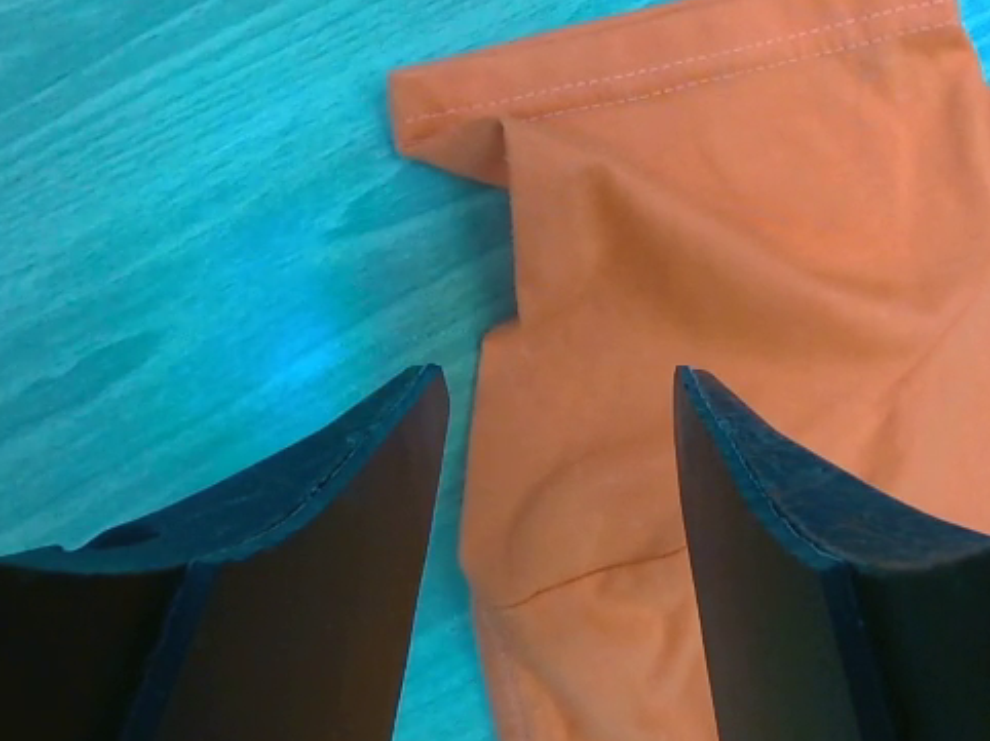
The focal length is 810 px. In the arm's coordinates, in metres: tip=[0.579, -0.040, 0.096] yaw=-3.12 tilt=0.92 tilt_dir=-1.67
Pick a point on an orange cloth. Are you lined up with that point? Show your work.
Orange cloth: pixel (777, 189)
Where the gripper would land if it went straight down: (528, 360)
Error right in the picture ≈ 0.071 m
Error up in the picture ≈ 0.046 m
Picture right, in the arm's axes = (cos(yaw), sin(yaw)) = (cos(-3.12), sin(-3.12)) = (-1.000, -0.022)
Picture up, in the arm's axes = (-sin(yaw), cos(yaw)) = (0.022, -1.000)
Move = error right · picture right + error up · picture up = 0.071 · (-1.000, -0.022) + 0.046 · (0.022, -1.000) = (-0.070, -0.048) m
New position = tip + move = (0.579, -0.040) + (-0.070, -0.048) = (0.509, -0.088) m
Length of the move = √((-0.070)² + (-0.048)²) = 0.085 m
Lined up (within 0.02 m)? 0.085 ≥ 0.02, so no
